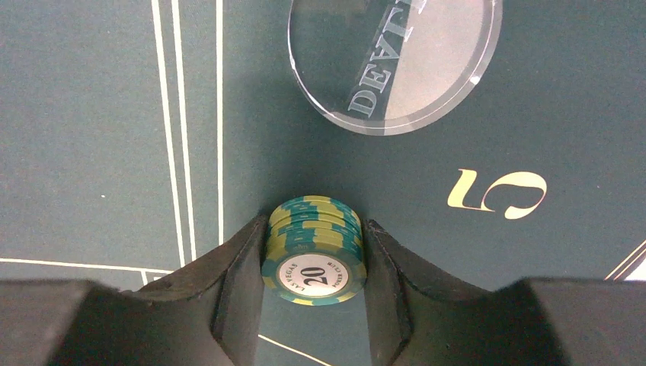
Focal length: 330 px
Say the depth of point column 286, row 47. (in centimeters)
About 10.6 cm.
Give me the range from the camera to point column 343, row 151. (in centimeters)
About 12.9 cm.
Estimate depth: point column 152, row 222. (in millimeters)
About 146 mm.
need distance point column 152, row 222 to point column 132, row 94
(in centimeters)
About 5.9 cm.
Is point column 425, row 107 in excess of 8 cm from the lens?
Yes.
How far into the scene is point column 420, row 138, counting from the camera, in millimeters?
About 127 mm.
